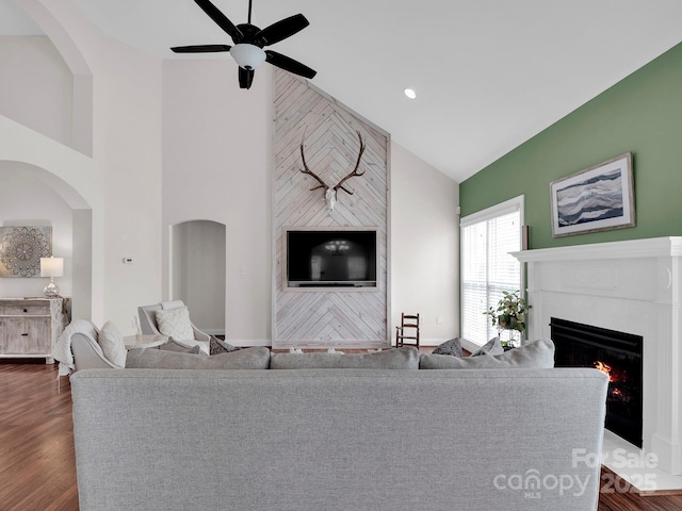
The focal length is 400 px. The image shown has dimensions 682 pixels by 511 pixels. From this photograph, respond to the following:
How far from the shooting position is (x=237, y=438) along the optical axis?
1.70 metres

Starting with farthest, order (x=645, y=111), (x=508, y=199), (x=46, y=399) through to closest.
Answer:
(x=508, y=199) > (x=46, y=399) > (x=645, y=111)

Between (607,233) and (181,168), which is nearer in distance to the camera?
(607,233)

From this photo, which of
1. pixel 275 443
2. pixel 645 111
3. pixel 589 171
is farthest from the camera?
pixel 589 171

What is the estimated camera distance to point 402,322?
6.09m

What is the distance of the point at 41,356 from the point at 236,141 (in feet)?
13.2

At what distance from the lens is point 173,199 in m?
6.30

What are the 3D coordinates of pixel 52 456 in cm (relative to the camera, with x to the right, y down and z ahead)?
(-198, 138, 275)

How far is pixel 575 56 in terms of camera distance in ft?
9.64

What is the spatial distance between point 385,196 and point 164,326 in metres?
3.71

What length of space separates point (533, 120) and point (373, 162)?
9.18 feet

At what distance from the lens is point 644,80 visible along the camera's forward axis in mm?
2697

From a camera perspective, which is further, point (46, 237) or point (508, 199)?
point (46, 237)

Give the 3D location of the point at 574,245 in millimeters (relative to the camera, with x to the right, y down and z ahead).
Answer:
(1995, -86, 3426)

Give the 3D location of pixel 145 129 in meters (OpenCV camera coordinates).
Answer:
(-2.94, -1.90, 6.04)

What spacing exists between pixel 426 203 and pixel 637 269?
392cm

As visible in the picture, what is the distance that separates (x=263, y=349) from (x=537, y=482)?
1329 mm

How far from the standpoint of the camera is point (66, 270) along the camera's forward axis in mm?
5676

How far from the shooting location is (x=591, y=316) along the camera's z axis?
10.2 feet

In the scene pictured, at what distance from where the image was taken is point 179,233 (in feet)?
22.9

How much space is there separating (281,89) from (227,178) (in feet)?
5.40

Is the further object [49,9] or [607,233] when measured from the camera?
[49,9]

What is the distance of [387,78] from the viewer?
4.60 meters
